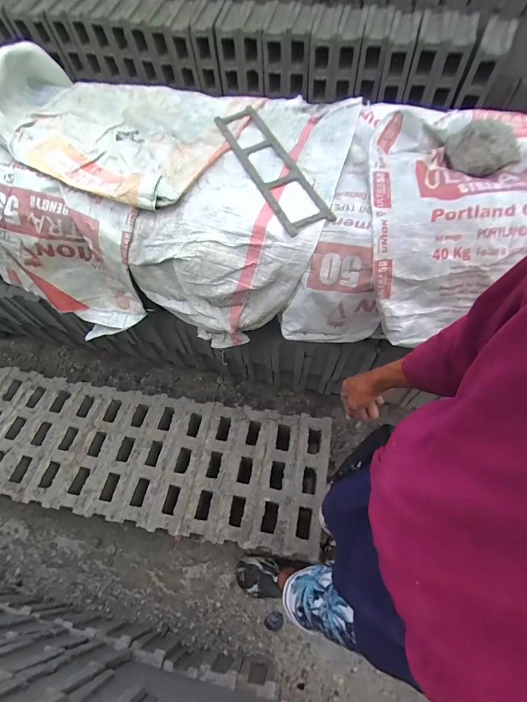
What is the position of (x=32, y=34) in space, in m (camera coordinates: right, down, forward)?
(-1.056, -1.452, 1.587)

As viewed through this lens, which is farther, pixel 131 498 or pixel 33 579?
pixel 33 579

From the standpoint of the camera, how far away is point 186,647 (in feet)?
3.49

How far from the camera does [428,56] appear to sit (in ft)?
4.69

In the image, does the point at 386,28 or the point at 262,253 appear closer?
the point at 262,253

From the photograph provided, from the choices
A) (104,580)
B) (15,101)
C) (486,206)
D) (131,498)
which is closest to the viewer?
(486,206)

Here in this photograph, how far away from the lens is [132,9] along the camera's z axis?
137.9 cm

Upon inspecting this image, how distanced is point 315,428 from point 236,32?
4.943 ft

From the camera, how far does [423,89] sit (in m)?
1.52

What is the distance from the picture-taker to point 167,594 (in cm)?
114.0

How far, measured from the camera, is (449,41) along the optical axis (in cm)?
143.3

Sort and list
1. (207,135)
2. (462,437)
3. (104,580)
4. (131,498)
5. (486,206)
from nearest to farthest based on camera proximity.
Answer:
(462,437)
(486,206)
(207,135)
(131,498)
(104,580)

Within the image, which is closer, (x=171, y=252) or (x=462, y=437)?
(x=462, y=437)

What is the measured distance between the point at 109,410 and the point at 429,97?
6.273 feet

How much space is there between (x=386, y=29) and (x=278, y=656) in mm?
2132

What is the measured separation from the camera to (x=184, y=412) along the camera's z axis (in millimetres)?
1165

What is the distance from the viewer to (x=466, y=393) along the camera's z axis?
0.30 metres

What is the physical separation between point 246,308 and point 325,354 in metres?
0.36

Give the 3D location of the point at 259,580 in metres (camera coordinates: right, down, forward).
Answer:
(-0.012, 0.729, 1.101)

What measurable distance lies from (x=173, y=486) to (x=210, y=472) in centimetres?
11.3

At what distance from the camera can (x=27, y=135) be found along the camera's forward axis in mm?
727

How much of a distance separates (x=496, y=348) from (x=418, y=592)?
0.807 ft

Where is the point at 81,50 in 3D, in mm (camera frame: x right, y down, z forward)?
(-842, -1388, 1601)
